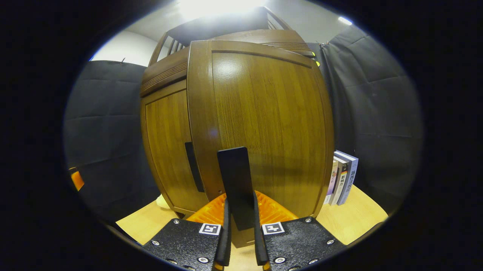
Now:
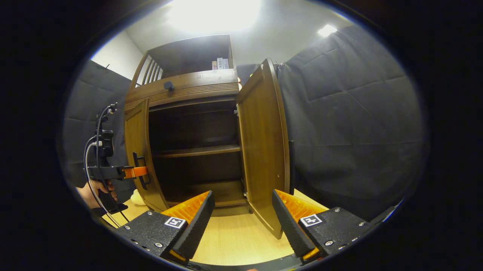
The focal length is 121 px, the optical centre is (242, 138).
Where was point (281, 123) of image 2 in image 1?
moved
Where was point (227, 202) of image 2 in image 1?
hidden
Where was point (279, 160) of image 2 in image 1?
moved
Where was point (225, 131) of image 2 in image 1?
hidden
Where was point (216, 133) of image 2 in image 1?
hidden
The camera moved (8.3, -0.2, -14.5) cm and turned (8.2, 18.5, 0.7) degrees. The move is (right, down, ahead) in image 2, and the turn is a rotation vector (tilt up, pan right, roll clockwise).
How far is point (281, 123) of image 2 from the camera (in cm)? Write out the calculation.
Match in image 1: it moved, so can't triangulate
Depth by eye ≈ 19.3 cm
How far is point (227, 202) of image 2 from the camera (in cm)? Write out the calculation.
Match in image 1: hidden, so can't triangulate
Depth by eye ≈ 47.9 cm
